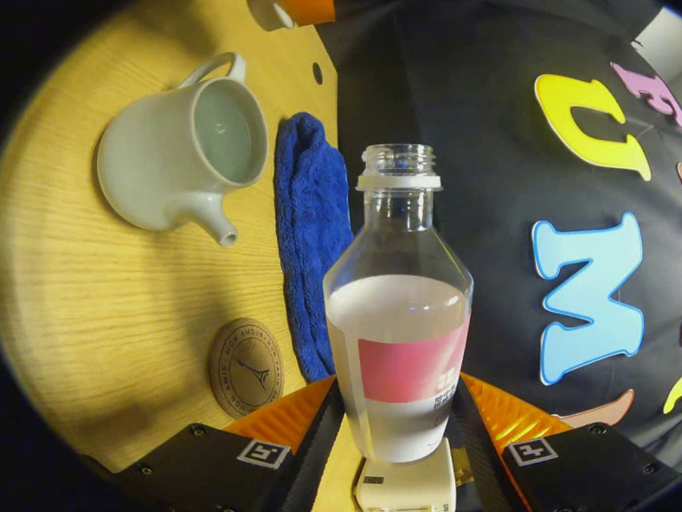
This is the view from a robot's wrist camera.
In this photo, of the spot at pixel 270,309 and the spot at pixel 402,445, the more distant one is the spot at pixel 270,309.
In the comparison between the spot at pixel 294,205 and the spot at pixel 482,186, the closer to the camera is the spot at pixel 294,205.
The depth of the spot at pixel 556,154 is 17 inches.
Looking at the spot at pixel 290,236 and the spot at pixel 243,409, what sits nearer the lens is the spot at pixel 243,409.
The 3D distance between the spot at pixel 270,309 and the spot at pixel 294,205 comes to 5 inches.
